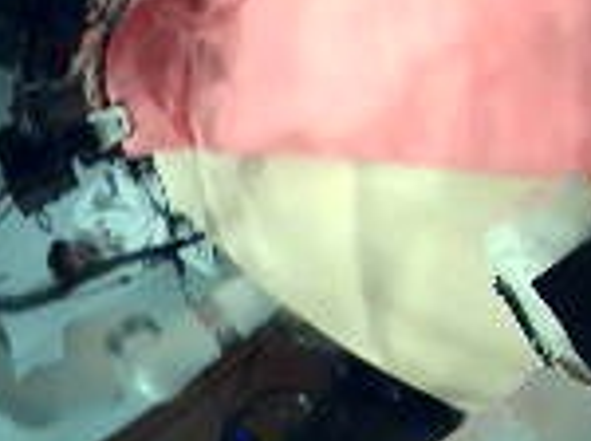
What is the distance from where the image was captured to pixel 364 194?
0.244m

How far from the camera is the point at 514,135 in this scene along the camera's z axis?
0.392 feet

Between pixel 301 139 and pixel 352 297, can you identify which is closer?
pixel 301 139

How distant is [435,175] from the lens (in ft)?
0.597

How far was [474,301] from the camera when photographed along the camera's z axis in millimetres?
214

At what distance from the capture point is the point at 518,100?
0.357 ft

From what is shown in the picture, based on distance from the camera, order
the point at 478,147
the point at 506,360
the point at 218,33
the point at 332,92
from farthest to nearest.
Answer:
the point at 218,33 > the point at 506,360 > the point at 332,92 > the point at 478,147

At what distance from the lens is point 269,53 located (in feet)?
0.736

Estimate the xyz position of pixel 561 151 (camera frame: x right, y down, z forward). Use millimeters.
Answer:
(127, -27, 104)

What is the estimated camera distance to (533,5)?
0.079 metres

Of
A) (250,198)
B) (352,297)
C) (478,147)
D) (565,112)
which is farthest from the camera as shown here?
(250,198)

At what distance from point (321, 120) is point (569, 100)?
164mm

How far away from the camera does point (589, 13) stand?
0.203ft

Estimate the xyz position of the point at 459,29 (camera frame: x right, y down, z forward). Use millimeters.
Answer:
(78, -95, 113)

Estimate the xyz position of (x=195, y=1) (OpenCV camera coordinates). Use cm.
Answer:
(-12.4, -21.0, 26.5)

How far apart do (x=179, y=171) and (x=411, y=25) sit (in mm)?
590

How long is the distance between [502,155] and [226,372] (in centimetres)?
188.2

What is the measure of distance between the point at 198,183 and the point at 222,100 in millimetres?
281

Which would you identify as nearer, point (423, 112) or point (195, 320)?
point (423, 112)

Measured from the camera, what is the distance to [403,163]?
0.180 metres

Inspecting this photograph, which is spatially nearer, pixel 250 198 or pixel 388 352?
pixel 388 352

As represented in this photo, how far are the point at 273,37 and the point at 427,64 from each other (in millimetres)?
136

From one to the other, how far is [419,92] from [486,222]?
0.098 meters
